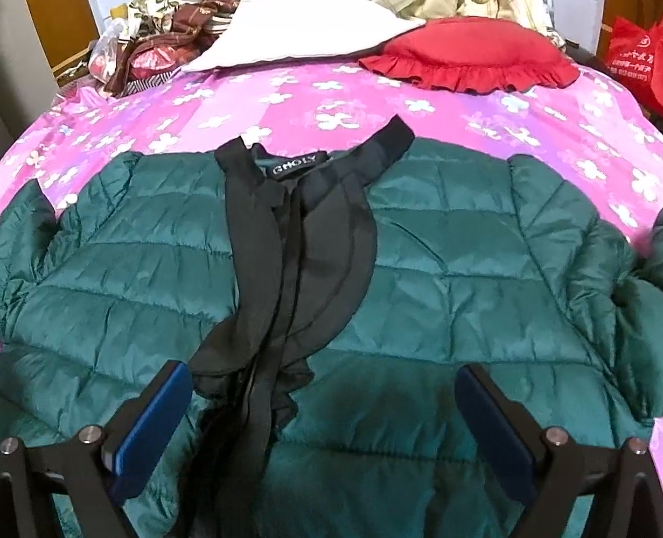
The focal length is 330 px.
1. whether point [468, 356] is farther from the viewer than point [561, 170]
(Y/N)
N
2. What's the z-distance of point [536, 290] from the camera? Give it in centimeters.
roughly 16 centimetres
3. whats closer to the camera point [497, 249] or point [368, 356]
point [368, 356]
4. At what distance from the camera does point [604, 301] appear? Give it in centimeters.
roughly 14 centimetres
